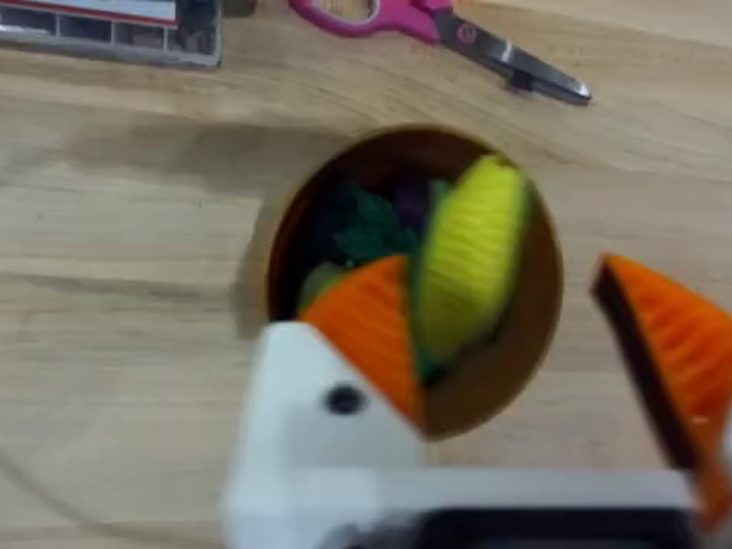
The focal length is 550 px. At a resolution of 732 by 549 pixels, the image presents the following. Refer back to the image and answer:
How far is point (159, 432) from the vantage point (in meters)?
0.31

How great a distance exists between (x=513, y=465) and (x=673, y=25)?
0.34m

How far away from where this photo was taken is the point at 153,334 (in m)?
0.31

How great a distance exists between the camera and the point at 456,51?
371 millimetres

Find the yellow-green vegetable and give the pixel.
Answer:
[467, 260]

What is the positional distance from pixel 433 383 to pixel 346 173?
11.8cm

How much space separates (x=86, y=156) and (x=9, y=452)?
0.16 metres

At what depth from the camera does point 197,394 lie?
316 millimetres

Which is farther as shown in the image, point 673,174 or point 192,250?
point 673,174

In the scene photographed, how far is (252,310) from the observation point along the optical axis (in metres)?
0.33

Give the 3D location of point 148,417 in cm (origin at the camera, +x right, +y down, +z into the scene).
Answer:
(-12.1, 8.0, 30.9)

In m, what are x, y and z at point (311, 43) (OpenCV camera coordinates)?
(-0.034, -0.143, 0.346)

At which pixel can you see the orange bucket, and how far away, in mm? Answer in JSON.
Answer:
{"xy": [528, 351], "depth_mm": 274}

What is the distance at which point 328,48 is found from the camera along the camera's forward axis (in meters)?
0.35

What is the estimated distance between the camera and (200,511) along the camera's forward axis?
312 millimetres

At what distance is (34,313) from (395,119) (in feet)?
0.78

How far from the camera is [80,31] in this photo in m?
0.30

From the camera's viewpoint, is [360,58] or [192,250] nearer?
[192,250]

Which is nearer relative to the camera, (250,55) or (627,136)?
(250,55)
